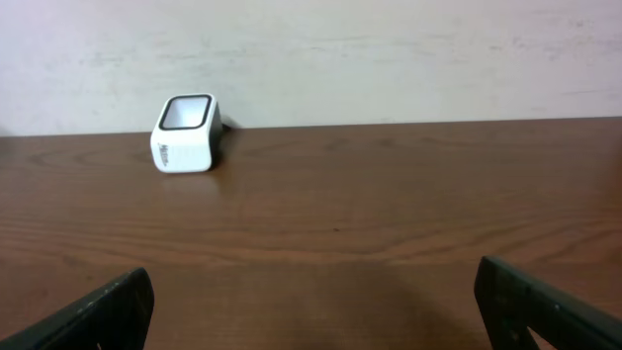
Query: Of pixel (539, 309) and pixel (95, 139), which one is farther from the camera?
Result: Pixel (95, 139)
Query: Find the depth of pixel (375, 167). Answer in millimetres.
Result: 468 millimeters
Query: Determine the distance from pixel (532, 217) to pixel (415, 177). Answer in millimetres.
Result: 139 millimeters
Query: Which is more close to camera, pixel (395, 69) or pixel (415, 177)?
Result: Pixel (415, 177)
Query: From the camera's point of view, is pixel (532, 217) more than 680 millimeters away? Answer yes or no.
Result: No
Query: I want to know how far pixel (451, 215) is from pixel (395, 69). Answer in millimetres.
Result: 283 millimeters
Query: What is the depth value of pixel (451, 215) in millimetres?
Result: 369 millimeters
